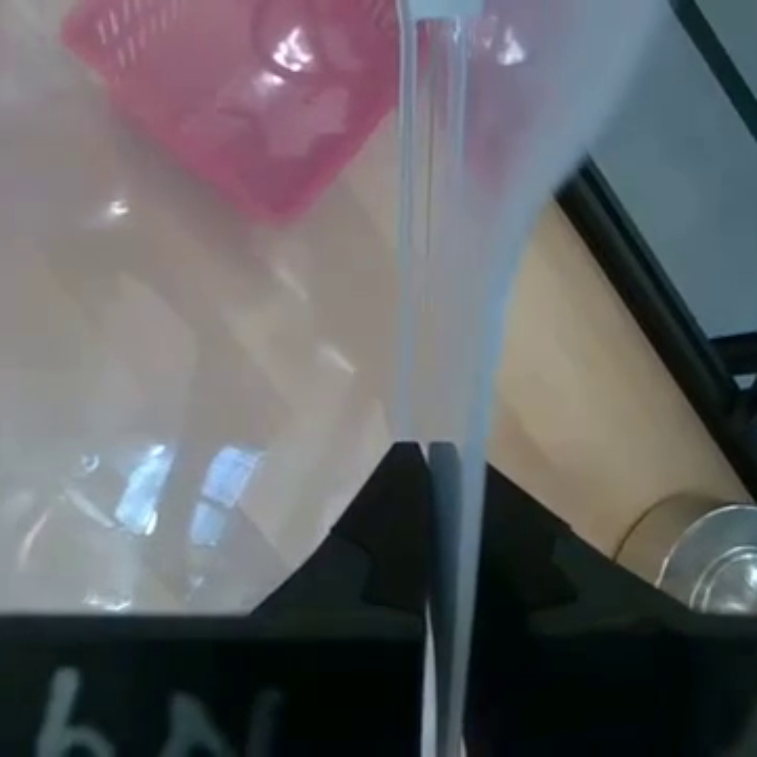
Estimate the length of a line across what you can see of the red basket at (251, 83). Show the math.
Physical size ≈ 13.6 cm
Opposite edges: (116, 111), (390, 111)
Size in the image = 390 - 116 = 274 px
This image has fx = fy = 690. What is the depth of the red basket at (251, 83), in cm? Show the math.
Distance from the camera = focal length × physical size / size in the image = 690 × 13.6 / 274 = 34.2 cm
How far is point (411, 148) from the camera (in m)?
0.357
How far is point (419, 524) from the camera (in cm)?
8.3
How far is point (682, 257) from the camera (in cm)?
157.0
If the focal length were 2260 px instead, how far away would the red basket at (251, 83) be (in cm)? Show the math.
Distance from the camera = focal length × physical size / size in the image = 2260 × 13.6 / 274 = 112.2 cm
